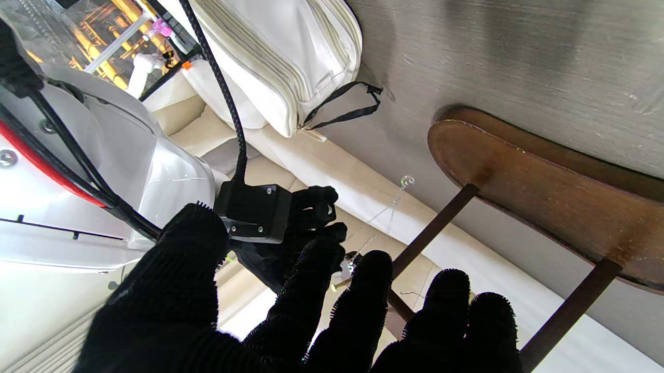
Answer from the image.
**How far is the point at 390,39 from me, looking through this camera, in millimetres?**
249 mm

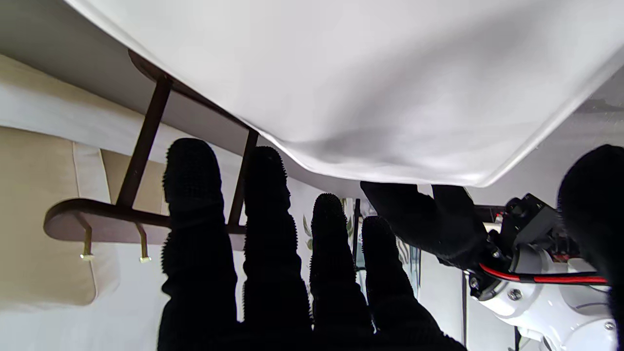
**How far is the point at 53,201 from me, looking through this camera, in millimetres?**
342 mm

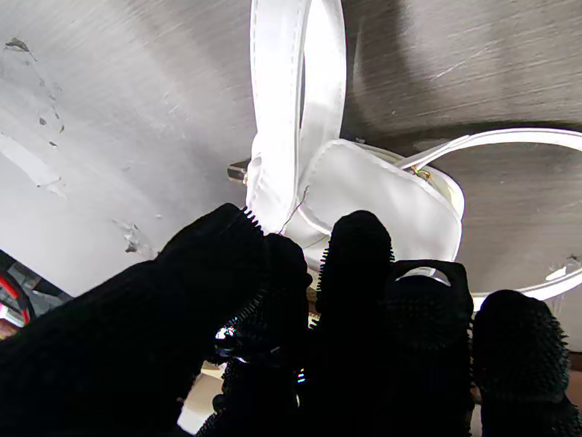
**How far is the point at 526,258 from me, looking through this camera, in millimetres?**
238 mm

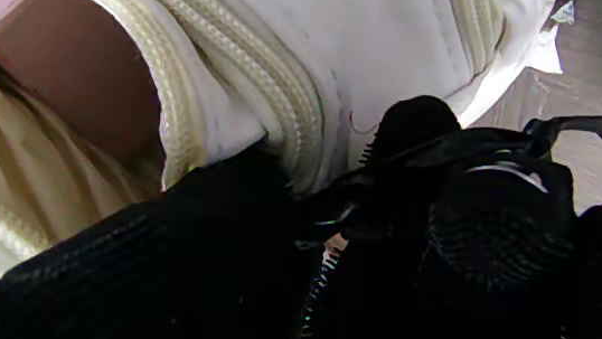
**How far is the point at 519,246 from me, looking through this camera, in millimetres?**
89 mm

